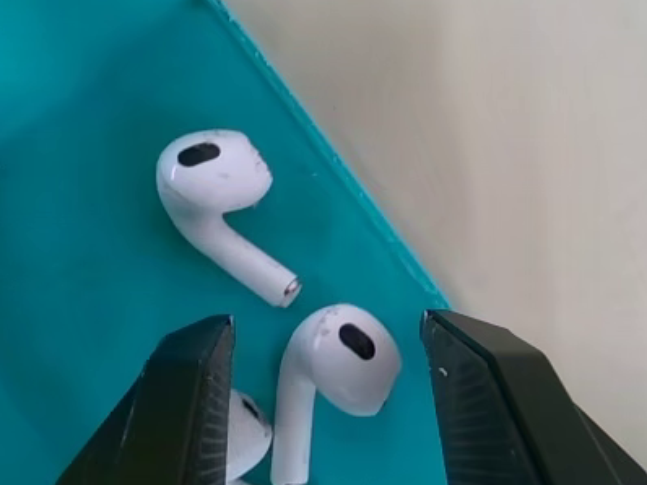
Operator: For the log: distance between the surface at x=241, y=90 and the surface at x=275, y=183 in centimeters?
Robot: About 2.1 cm.
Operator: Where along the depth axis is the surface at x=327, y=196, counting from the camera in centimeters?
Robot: About 13.3 cm.
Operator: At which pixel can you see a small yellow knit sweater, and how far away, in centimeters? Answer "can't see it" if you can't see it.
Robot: can't see it
